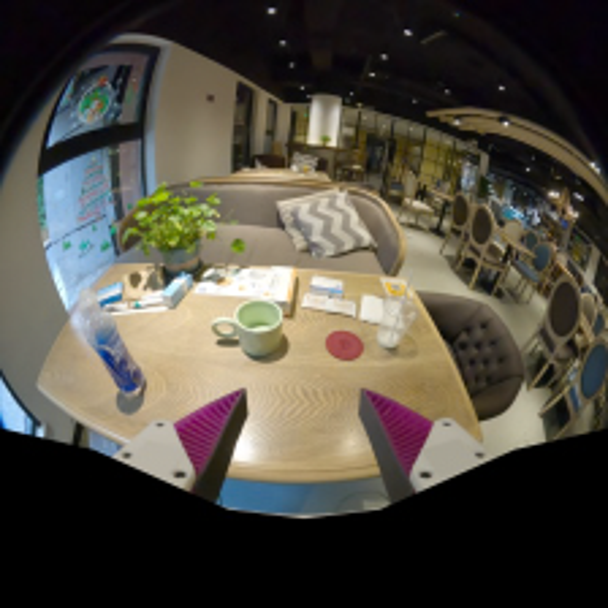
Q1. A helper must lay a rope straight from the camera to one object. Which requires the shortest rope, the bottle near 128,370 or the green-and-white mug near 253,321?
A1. the bottle

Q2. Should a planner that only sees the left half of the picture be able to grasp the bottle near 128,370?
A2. yes

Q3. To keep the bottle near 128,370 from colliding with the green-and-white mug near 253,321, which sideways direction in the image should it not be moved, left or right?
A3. right

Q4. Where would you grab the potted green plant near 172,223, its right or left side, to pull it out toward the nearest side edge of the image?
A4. left

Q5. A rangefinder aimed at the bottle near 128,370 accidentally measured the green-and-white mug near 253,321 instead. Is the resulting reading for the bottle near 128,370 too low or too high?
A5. too high

